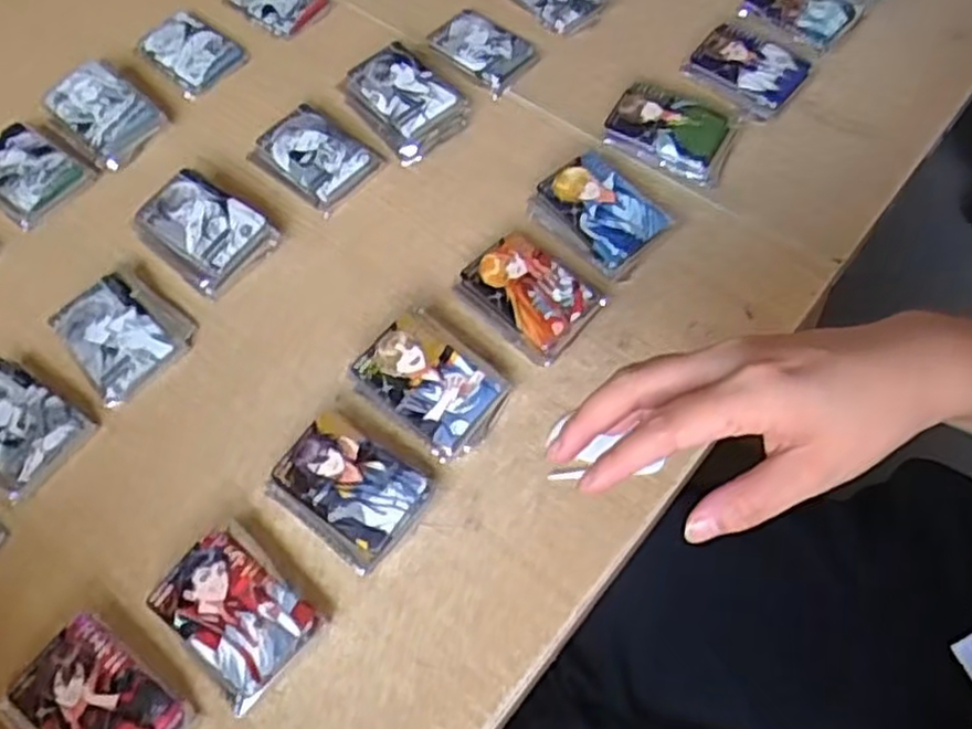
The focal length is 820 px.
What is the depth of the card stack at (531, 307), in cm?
56.4
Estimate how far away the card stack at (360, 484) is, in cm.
49.9
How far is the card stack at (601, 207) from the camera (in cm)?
59.4
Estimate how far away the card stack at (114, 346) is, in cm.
56.3
